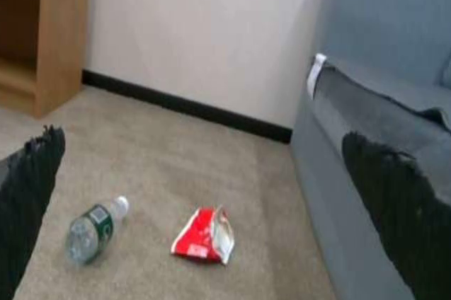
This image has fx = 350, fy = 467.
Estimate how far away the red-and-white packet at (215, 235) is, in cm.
75.3
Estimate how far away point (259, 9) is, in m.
1.254
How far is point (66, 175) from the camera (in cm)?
81.6
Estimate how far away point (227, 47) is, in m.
1.297
